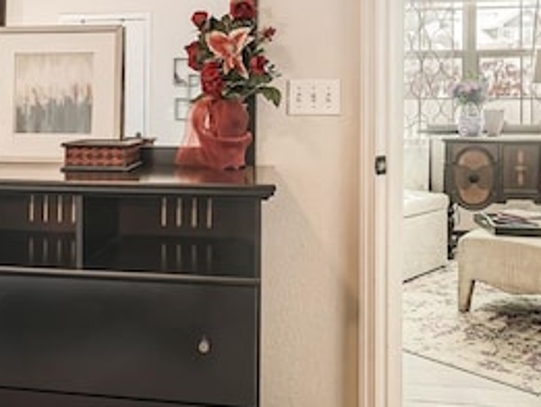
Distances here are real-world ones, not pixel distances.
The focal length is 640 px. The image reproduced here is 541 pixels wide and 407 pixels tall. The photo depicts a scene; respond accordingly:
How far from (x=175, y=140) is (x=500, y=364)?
186 centimetres

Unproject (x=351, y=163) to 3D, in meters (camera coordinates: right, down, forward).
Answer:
(0.25, -0.14, 2.18)

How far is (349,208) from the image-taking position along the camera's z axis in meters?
2.21

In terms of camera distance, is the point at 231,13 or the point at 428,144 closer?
the point at 231,13

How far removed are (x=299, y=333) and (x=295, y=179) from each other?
515mm

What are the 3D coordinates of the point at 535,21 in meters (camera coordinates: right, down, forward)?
(2.01, -1.43, 5.26)

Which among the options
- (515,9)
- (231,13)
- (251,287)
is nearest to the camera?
(251,287)

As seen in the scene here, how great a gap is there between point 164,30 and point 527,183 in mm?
3697

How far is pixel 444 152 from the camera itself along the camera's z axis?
509cm

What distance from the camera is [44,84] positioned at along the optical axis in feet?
6.77

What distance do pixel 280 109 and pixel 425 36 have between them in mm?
3507

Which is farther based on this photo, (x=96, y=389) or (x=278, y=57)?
(x=278, y=57)

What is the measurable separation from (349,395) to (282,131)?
2.92 feet

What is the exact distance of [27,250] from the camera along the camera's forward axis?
6.00 feet

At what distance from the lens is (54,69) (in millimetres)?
2062

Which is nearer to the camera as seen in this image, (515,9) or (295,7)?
(295,7)

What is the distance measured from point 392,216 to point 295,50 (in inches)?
24.4

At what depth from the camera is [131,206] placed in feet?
6.84

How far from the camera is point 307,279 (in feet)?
7.37

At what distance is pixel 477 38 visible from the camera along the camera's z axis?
535 centimetres

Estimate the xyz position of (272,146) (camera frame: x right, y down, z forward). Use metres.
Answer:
(0.00, -0.20, 2.19)

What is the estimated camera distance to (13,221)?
2046 millimetres

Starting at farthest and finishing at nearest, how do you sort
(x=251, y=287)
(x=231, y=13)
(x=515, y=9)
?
(x=515, y=9) → (x=231, y=13) → (x=251, y=287)
